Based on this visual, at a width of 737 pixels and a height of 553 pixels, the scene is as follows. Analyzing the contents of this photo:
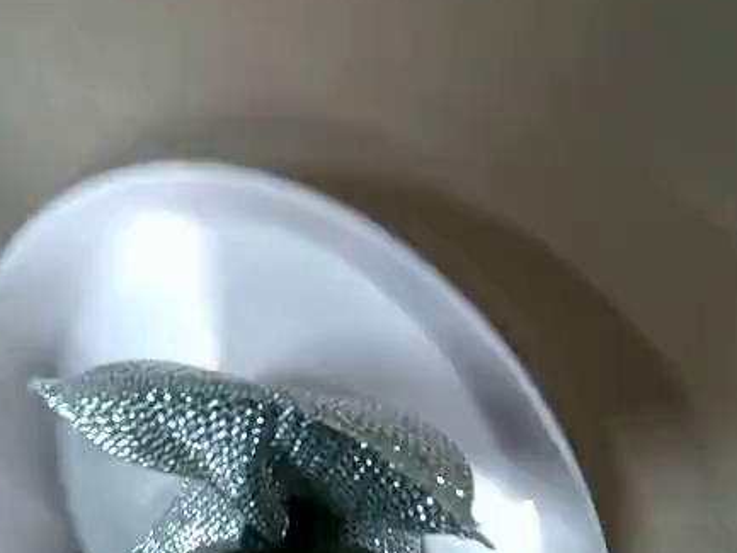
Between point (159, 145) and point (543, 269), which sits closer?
point (543, 269)

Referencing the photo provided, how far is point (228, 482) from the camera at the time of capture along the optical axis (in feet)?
0.435

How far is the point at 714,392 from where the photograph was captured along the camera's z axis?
0.415 feet

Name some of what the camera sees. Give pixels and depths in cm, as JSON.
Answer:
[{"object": "silver sponge", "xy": [278, 455], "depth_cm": 13.0}]

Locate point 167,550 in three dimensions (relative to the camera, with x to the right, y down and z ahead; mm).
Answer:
(-47, 64, 150)

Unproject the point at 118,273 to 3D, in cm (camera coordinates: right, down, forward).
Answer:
(-6.9, -0.1, 17.6)

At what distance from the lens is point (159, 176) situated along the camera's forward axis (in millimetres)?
148

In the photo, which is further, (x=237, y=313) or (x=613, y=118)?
(x=237, y=313)

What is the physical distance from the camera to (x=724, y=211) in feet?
0.395

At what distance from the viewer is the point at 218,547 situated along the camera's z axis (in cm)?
13.8

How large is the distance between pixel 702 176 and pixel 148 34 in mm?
130

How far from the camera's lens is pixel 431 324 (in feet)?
0.473

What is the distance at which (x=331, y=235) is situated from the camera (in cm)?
14.7

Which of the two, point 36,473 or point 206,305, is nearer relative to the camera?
point 206,305

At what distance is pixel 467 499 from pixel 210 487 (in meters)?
0.056

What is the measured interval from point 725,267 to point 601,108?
0.037m

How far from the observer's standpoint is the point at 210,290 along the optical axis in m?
0.167

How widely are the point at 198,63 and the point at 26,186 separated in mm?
74
